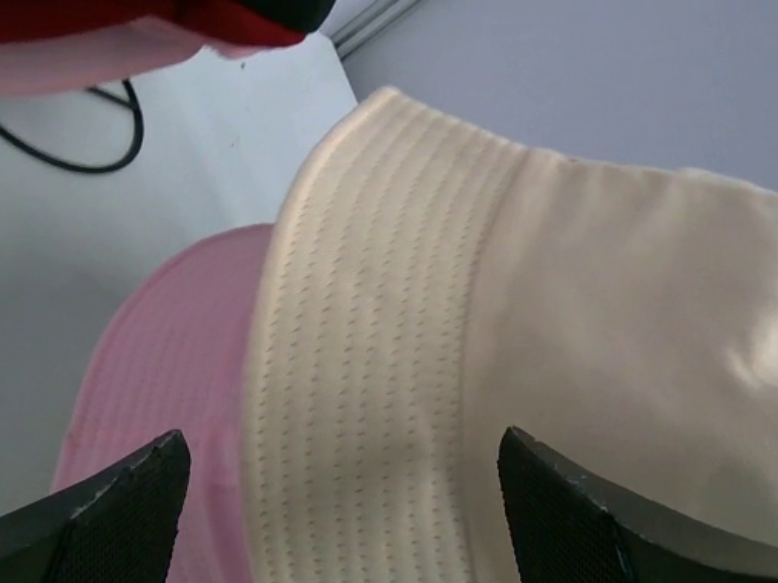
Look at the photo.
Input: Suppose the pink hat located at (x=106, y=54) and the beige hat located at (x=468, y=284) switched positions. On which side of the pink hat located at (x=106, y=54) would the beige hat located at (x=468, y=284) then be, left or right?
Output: left
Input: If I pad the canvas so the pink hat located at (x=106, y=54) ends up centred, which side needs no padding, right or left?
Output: right
